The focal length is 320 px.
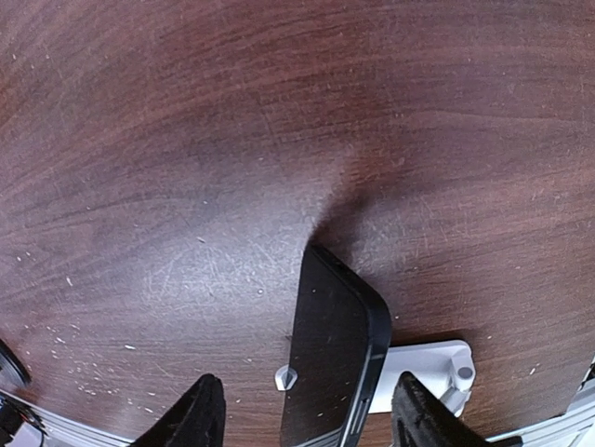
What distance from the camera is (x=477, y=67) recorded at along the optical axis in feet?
0.35

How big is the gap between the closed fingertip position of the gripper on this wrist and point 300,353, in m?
0.06

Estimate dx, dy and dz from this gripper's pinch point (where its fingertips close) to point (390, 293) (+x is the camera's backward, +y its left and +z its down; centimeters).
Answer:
(-6.3, -4.4, -1.7)

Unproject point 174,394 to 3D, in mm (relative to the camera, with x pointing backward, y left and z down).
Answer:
(-226, 109, 147)

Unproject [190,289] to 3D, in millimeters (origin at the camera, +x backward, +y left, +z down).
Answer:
(-170, 64, 39)

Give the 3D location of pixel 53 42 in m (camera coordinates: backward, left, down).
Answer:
(-0.116, 0.137, -0.098)

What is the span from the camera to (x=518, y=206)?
127 millimetres

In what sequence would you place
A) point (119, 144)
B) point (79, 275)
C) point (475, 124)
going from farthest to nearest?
point (79, 275) > point (119, 144) > point (475, 124)

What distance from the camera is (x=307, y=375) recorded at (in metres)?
0.13

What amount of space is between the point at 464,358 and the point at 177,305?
0.17m

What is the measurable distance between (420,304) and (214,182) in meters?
0.12

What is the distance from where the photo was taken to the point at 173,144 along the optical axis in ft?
0.44

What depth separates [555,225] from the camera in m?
0.13

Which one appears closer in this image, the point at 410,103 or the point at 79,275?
the point at 410,103

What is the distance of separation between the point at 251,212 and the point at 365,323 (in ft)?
0.26

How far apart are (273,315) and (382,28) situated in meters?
0.15

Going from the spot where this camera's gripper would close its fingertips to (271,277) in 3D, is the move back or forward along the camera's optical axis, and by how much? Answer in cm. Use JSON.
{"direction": "forward", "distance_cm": 6.7}

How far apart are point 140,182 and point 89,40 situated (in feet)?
0.27

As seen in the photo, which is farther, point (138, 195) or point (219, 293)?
point (219, 293)

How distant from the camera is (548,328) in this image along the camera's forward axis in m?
0.16

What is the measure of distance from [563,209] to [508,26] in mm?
94

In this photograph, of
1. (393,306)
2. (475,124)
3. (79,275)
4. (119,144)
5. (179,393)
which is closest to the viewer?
(475,124)

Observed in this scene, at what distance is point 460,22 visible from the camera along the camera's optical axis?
0.10 m

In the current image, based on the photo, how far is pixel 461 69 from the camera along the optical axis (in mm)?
107

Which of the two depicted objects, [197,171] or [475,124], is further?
[197,171]

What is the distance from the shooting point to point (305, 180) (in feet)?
0.45

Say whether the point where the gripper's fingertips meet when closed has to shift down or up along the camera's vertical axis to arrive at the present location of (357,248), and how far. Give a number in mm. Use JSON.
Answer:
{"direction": "up", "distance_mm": 42}
